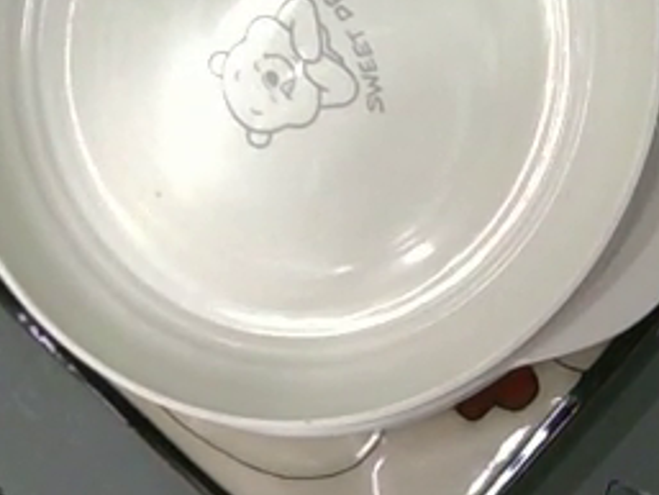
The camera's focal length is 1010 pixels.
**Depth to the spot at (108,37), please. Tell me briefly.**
Approximately 30 cm.

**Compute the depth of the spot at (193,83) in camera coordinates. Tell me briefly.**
Roughly 30 cm.

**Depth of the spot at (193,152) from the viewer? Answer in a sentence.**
I'd estimate 30 cm.

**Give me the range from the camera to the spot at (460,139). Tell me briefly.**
Close to 28 cm.

